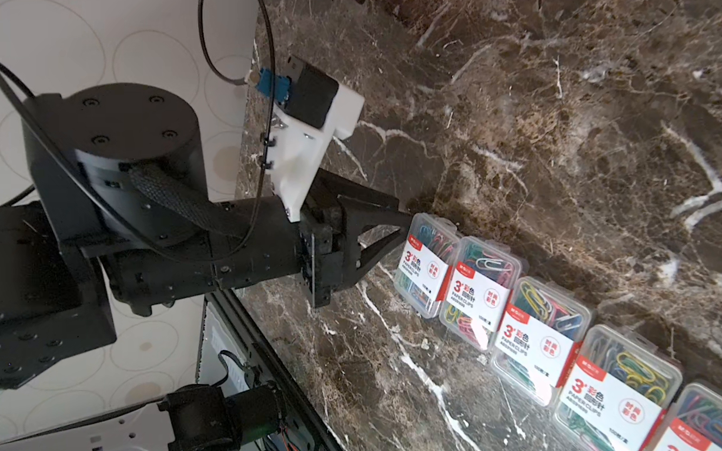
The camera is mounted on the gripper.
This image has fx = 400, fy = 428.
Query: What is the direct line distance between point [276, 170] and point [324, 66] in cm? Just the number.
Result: 23.6
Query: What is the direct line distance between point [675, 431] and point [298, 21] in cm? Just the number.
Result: 52.1
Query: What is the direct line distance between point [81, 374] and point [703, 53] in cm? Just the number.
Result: 91.3
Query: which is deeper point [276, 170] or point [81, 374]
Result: point [81, 374]
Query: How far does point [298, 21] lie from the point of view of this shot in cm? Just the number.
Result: 50.9
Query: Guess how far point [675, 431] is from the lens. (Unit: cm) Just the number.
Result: 17.4
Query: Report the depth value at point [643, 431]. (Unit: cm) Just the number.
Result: 18.5
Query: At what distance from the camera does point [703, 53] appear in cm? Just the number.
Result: 18.8
